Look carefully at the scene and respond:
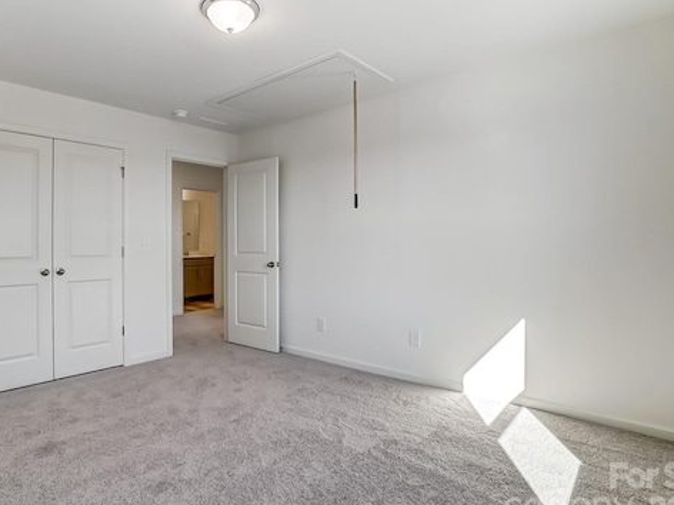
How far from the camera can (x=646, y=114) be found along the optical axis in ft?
8.61

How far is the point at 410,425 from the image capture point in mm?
2712

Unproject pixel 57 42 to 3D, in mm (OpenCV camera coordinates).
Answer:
(-1817, -1369, 2447)

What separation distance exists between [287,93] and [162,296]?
2440mm

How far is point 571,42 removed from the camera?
282cm

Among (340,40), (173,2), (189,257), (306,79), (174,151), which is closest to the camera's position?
(173,2)

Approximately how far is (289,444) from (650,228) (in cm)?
251

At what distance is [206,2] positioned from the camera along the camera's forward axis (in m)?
2.10

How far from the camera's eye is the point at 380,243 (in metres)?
3.73

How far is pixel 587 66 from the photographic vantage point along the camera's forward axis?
278 centimetres

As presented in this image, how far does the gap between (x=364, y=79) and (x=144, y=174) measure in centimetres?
238

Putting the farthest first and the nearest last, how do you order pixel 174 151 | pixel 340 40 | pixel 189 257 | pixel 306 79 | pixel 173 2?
pixel 189 257 > pixel 174 151 > pixel 306 79 > pixel 340 40 > pixel 173 2

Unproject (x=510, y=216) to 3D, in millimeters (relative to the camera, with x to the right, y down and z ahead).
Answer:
(1241, -268, 3079)

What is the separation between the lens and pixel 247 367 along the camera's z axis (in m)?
3.84

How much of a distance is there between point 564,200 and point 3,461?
3736 mm

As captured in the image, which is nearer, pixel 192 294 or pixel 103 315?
pixel 103 315

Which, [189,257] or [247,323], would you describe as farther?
[189,257]

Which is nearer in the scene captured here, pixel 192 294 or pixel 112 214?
pixel 112 214

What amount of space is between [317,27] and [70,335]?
3.31 meters

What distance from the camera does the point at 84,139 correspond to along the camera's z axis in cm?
352

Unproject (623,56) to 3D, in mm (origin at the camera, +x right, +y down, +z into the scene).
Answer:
(1763, -1225, 2680)

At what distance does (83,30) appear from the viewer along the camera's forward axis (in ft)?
7.66

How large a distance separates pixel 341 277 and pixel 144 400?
2015 mm
